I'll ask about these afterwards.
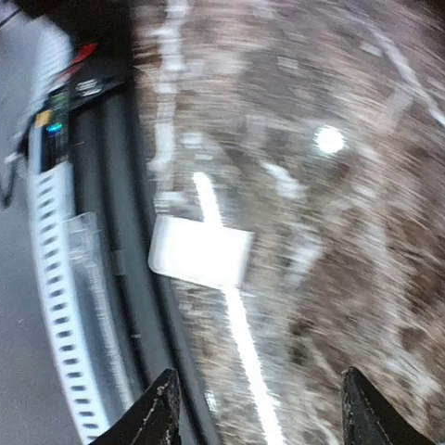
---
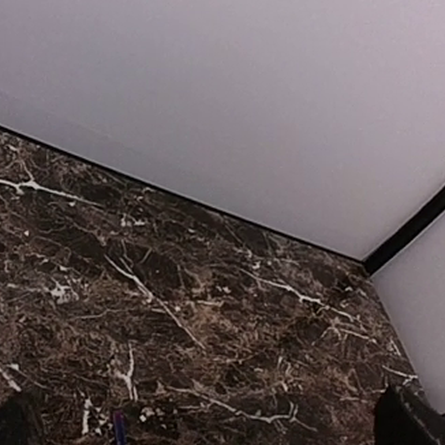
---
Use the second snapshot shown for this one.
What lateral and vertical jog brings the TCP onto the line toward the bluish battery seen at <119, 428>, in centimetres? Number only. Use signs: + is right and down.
[-8.0, 30.1]
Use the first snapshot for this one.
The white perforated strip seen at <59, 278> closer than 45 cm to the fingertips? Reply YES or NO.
YES
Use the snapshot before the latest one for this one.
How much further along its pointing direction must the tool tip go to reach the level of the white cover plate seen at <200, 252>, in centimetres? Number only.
10.3
